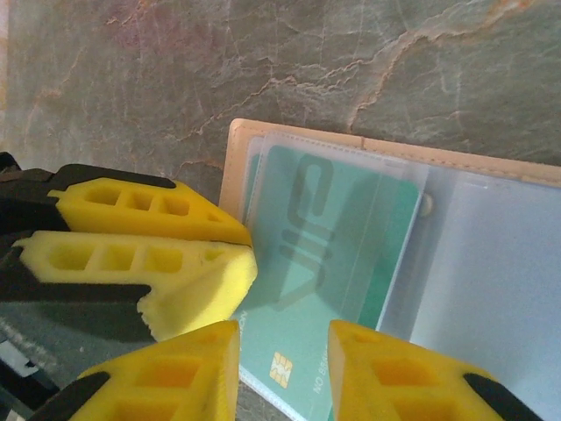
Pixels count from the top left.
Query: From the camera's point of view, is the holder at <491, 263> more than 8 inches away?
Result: no
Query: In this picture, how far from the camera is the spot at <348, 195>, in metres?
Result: 0.106 metres
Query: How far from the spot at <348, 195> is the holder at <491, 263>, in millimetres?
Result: 42 millimetres
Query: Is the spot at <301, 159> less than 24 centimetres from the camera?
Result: yes
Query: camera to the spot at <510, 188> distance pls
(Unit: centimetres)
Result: 8.4 centimetres
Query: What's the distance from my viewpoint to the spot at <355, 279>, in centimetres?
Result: 10.5 centimetres
